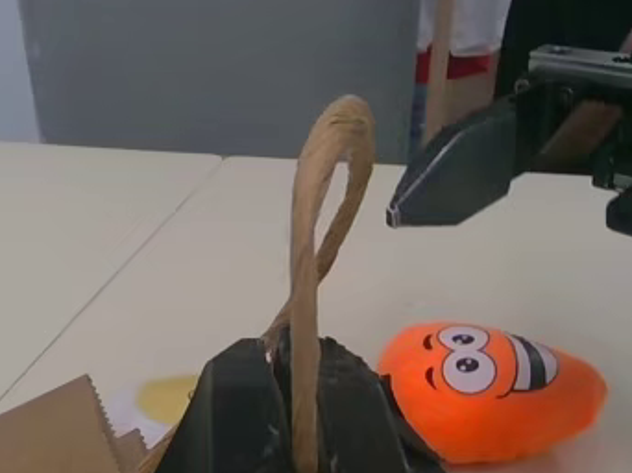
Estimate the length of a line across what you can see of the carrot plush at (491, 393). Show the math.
Physical size ≈ 5.4 cm
Endpoints: (491, 329), (491, 462)
Apparent size = 462 − 329 = 133 px
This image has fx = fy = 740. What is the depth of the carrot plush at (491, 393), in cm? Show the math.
Depth = focal length × physical size ÷ apparent size = 740 × 5.4 ÷ 133 = 30.0 cm
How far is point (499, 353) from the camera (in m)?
0.295
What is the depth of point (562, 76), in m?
0.187
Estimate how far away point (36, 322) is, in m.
0.426
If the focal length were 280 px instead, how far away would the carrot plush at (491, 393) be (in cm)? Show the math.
Depth = focal length × physical size ÷ apparent size = 280 × 5.4 ÷ 133 = 11.4 cm
